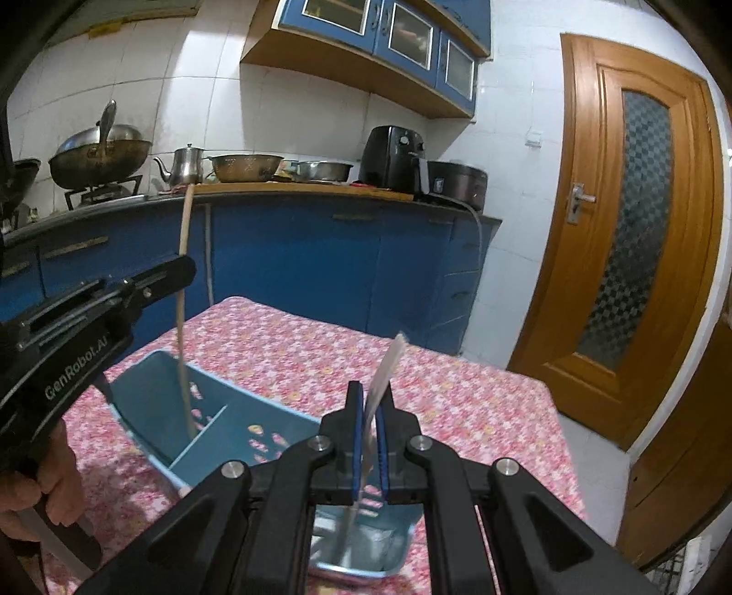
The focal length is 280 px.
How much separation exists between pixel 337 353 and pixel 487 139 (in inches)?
54.38

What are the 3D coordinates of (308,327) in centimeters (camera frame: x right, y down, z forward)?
(-9.2, 1.3, 43.3)

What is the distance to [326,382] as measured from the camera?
0.321 meters

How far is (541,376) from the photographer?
3.779ft

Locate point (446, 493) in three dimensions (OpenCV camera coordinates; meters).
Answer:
(0.019, 0.041, 0.054)

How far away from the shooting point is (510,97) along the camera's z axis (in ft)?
3.085

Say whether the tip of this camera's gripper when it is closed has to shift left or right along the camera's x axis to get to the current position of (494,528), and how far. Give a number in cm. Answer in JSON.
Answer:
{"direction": "right", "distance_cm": 3.1}

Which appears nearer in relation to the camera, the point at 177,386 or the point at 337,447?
the point at 337,447

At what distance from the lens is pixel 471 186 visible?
1.080 meters

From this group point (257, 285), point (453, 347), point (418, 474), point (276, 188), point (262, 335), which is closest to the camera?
point (418, 474)

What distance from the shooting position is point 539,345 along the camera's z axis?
1144 mm

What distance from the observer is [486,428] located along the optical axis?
0.906 feet

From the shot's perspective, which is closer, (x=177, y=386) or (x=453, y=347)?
(x=177, y=386)

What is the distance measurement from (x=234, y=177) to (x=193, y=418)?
66.4cm

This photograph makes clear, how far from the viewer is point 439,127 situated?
4.214ft

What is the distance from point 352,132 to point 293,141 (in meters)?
0.301

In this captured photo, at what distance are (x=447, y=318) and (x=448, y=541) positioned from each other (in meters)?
1.265

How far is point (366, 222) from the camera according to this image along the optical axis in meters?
0.723

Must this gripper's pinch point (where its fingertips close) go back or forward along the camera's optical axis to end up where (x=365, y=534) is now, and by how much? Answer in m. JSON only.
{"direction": "forward", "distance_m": 0.029}

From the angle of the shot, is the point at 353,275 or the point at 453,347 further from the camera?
the point at 453,347

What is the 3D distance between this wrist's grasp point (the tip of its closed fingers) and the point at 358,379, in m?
0.208

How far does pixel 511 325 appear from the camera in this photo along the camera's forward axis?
4.246 ft

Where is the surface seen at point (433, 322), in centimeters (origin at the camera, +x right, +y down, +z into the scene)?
(28.4, 1.7, 118.4)

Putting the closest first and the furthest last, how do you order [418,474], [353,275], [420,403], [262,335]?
1. [418,474]
2. [420,403]
3. [262,335]
4. [353,275]

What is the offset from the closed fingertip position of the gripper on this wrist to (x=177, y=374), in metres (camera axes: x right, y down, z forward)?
(-0.133, 0.002, 0.032)

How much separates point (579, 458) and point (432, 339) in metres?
0.919

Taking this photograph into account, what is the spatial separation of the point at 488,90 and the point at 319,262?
4.394 feet
